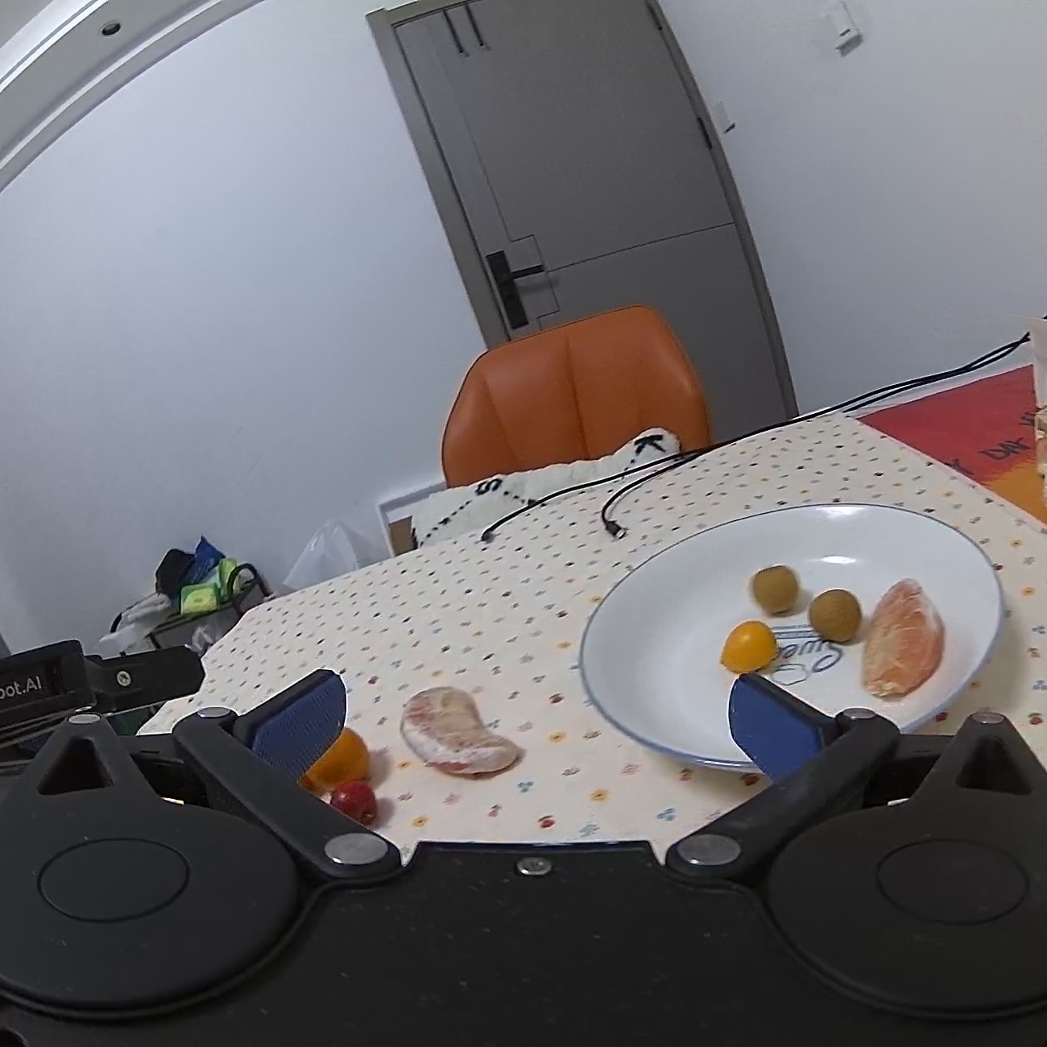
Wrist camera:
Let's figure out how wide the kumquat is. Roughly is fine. I'd say 1in.
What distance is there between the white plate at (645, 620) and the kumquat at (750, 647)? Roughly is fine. Straight line: 3in.
